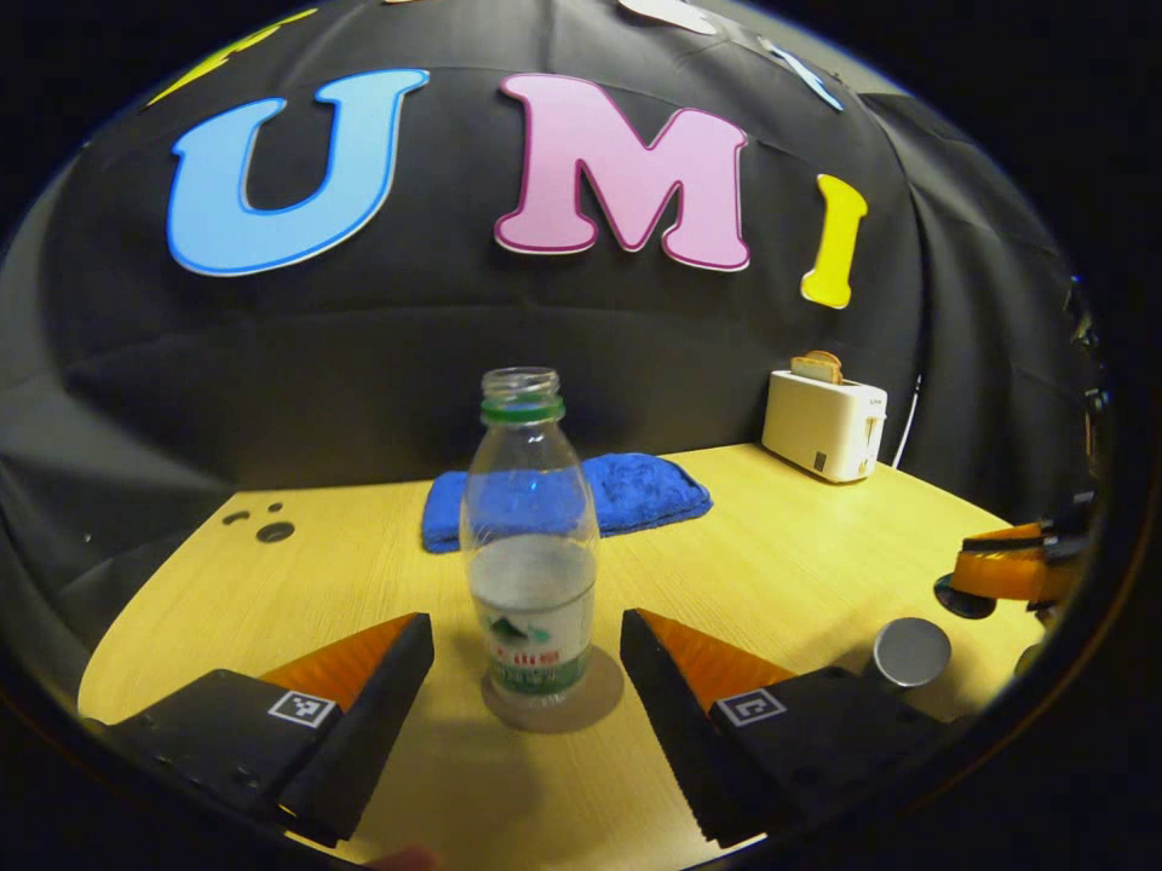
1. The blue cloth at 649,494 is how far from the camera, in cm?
45.1cm
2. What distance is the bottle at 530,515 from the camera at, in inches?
5.7in
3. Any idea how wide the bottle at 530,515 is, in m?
0.056m
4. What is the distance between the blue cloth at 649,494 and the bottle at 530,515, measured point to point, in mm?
339mm
